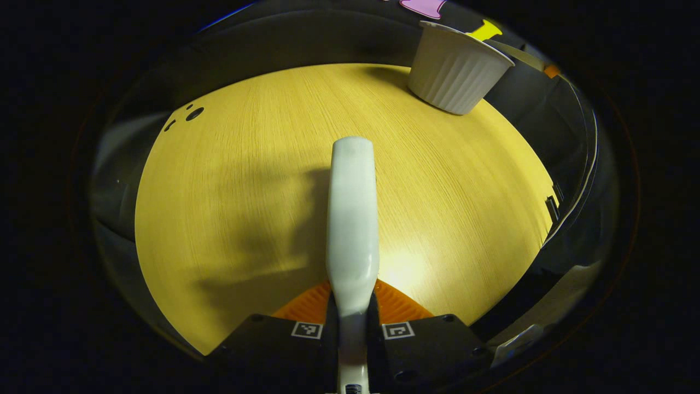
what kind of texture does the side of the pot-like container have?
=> vertical ridges
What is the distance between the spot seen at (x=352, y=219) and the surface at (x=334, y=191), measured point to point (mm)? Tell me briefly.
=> It comes to 28 millimetres.
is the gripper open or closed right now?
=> it looks closed around a long pale object.
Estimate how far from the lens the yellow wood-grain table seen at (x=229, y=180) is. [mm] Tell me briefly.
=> Approximately 173 millimetres.
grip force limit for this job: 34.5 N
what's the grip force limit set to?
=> 34.5 N
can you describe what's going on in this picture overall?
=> a gripper with orange and black parts is holding a long, pale, smooth object over a yellowish wood-grain table. a light-coloured ribbed container sits near the far edge, with pink and yellow shapes by its top. the surroundings are dark and the view is rounded like a fisheye lens.
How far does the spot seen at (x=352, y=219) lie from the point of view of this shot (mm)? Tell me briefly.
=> About 115 millimetres from the camera.
